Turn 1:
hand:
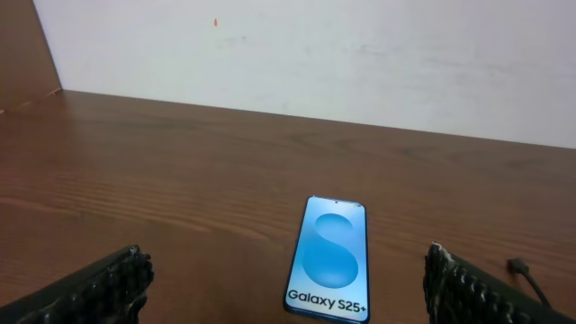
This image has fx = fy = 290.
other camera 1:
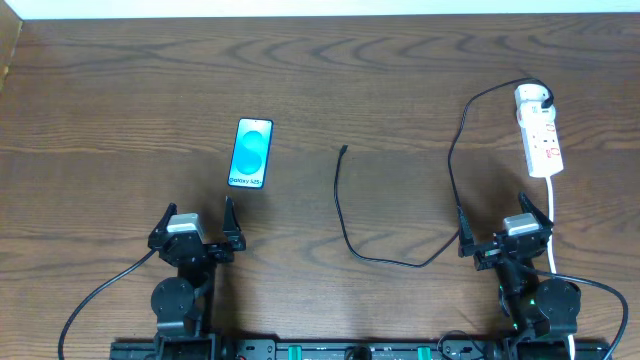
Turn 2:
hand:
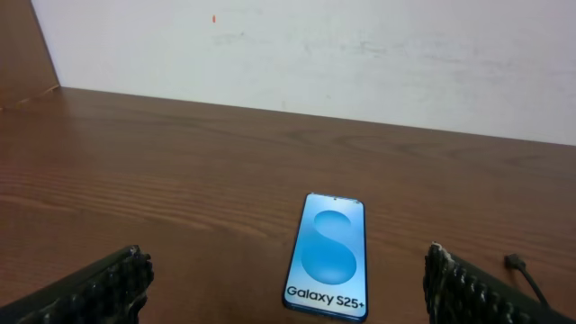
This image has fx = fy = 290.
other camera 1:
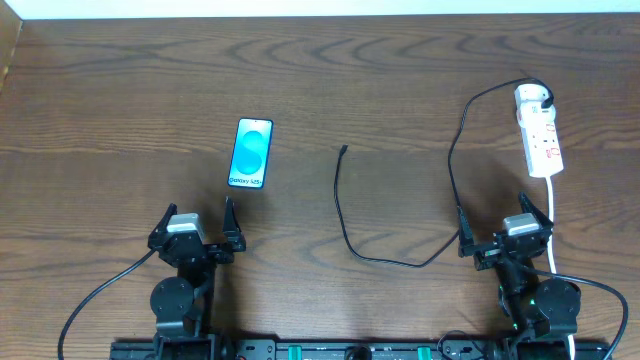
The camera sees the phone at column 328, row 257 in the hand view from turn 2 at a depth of 294 millimetres.
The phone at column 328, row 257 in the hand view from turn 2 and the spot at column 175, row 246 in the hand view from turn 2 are 158 millimetres apart.
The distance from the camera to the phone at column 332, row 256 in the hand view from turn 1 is 297 millimetres.
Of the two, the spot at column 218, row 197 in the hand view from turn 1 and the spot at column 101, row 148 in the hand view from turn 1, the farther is the spot at column 101, row 148 in the hand view from turn 1.
